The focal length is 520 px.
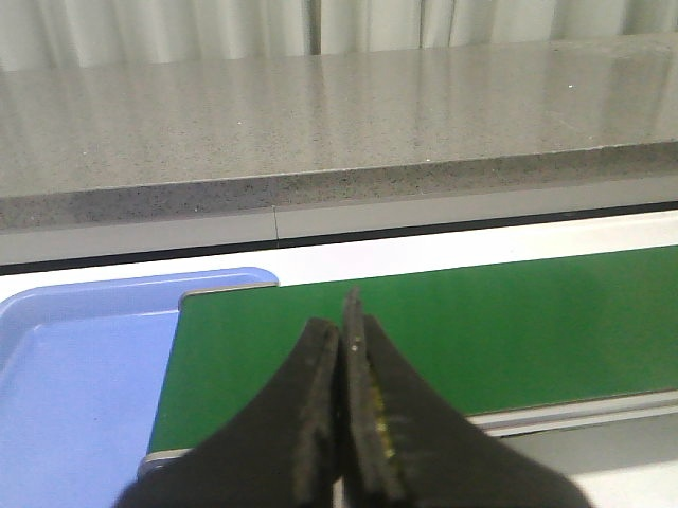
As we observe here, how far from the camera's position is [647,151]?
0.60 m

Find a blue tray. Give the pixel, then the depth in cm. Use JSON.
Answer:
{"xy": [74, 370], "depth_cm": 43.9}

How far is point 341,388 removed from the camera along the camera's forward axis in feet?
0.30

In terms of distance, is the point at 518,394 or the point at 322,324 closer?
the point at 322,324

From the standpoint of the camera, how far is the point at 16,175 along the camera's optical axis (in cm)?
58.2

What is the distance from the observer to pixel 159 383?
421 millimetres

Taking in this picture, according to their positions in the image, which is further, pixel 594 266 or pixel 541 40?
pixel 541 40

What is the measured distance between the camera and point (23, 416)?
1.310 feet

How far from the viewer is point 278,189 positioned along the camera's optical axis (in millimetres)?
569

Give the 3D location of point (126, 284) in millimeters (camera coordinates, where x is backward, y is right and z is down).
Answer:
(-494, -202, 51)

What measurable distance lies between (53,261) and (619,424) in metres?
0.57

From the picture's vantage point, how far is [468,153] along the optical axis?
1.936 feet

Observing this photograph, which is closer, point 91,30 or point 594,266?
point 594,266

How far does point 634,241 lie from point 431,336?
1.112 ft

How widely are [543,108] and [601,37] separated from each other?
0.51m

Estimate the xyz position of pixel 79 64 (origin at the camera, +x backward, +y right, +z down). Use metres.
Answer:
(-1.071, -0.531, -0.340)

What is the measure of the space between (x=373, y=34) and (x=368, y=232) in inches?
26.81

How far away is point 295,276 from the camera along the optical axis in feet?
1.82
